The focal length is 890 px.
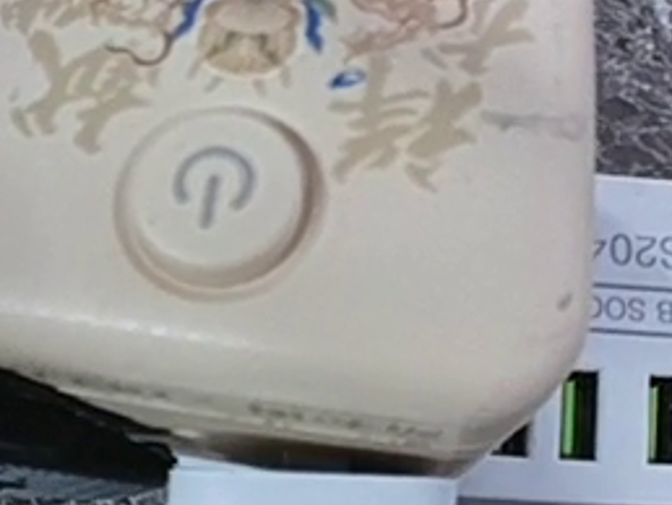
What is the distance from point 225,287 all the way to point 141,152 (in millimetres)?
12

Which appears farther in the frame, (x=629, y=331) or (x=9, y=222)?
(x=629, y=331)

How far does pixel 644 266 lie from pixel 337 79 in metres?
0.069

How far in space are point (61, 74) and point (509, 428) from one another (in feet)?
0.141

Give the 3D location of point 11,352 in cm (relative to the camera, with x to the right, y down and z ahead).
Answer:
(-2.4, 0.7, 6.2)

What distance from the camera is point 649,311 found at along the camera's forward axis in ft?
0.382

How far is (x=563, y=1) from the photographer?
0.222 feet

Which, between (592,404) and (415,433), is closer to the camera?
(415,433)

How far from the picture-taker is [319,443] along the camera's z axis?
67 mm

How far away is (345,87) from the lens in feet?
0.213

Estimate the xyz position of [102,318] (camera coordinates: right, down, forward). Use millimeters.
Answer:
(-16, 5, 60)

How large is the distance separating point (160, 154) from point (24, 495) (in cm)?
10.7

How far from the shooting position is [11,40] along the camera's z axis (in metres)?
0.068

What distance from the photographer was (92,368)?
61 millimetres

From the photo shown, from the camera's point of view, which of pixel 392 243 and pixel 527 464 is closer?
pixel 392 243

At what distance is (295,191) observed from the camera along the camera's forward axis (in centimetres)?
6.2

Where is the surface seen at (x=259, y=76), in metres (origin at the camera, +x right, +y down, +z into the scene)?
(-0.006, -0.013, 0.065)

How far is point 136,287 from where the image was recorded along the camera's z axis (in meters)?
0.061

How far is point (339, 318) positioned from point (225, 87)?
19mm

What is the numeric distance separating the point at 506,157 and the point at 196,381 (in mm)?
27

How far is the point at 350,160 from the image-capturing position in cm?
6.3
